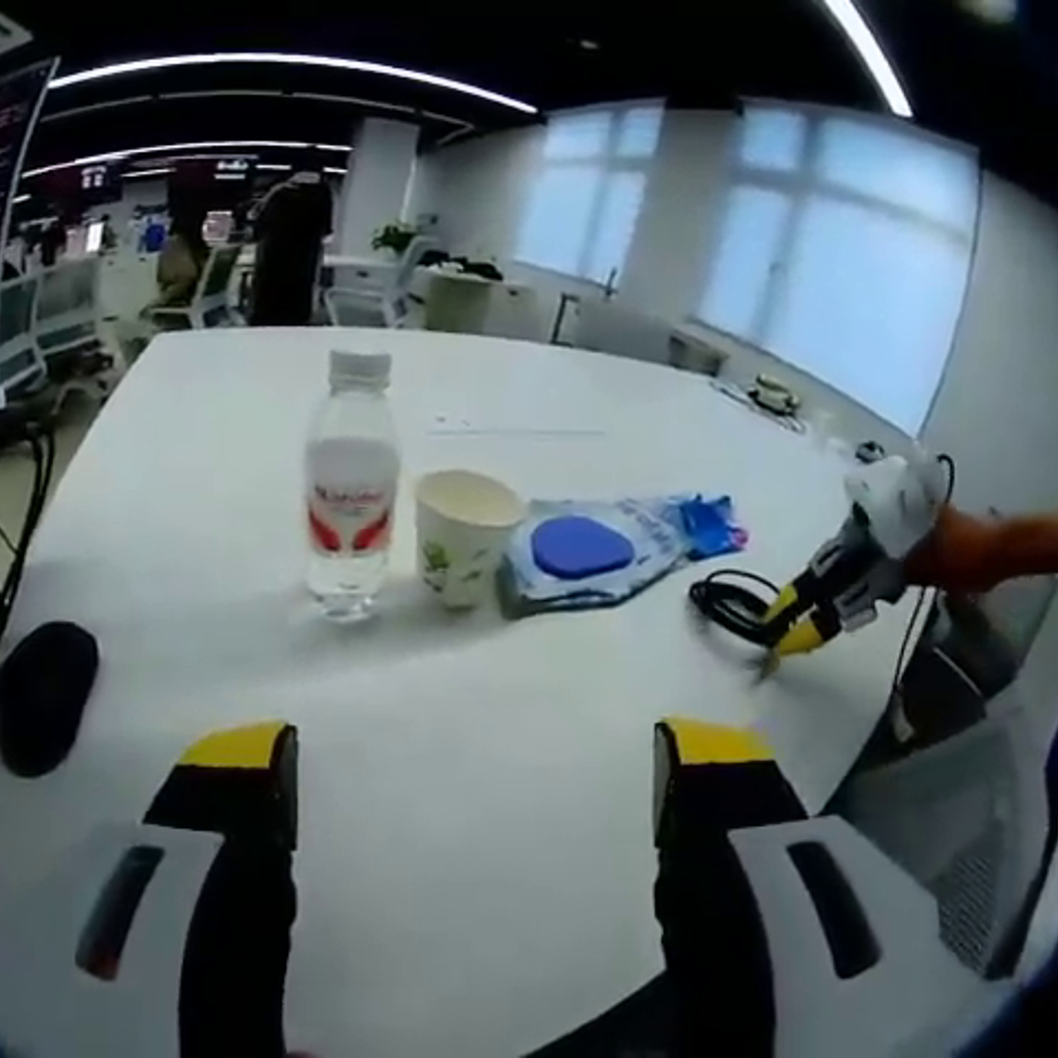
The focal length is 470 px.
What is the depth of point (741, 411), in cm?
123.2
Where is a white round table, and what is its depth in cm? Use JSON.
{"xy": [486, 816], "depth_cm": 20.3}
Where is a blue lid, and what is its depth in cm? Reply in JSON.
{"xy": [585, 552], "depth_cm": 40.1}
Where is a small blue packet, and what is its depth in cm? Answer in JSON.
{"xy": [710, 523], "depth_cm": 50.1}
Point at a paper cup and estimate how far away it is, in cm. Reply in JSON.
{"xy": [466, 534], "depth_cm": 28.7}
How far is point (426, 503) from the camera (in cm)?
29.2
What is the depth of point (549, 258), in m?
3.67
